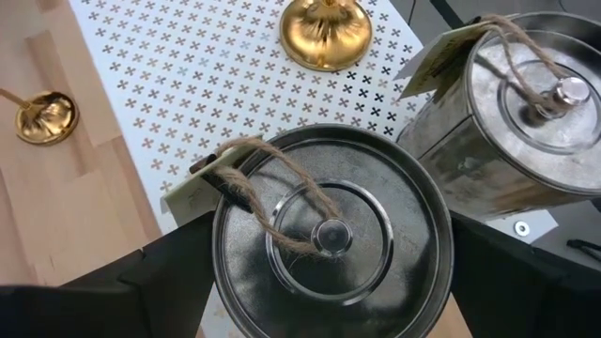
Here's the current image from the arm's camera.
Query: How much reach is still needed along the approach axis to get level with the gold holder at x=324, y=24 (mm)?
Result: 128 millimetres
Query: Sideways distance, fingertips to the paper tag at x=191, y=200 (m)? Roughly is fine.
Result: 0.04 metres to the left
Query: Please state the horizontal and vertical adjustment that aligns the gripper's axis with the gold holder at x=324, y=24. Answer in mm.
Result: 7 millimetres to the right; 76 millimetres up
